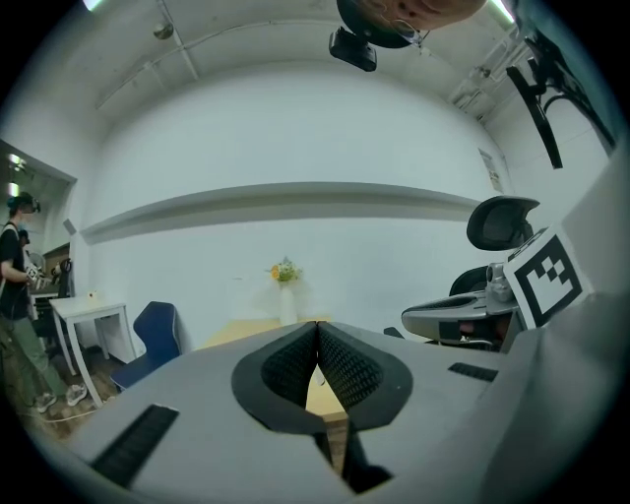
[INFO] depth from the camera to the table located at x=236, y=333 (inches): 27.3
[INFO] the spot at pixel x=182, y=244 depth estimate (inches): 33.9
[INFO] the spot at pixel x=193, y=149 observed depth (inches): 29.0
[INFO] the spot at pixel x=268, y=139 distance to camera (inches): 30.2
